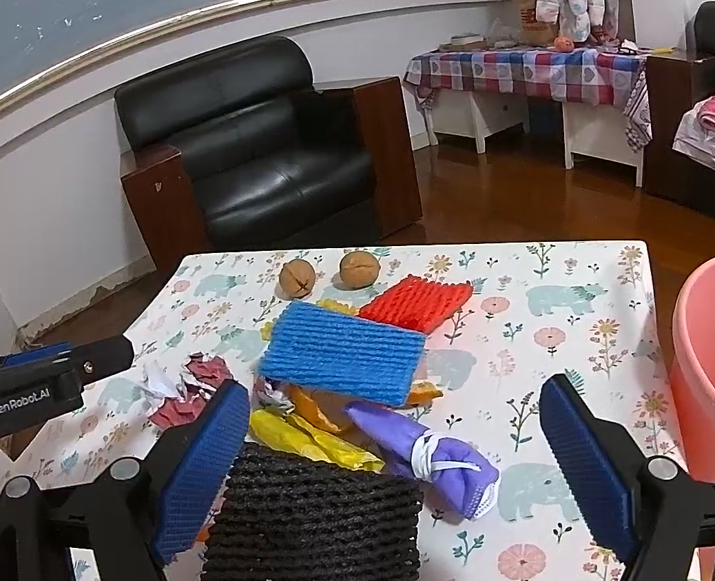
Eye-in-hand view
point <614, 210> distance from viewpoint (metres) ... 1.3
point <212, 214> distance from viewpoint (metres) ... 1.1
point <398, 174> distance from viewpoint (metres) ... 1.4
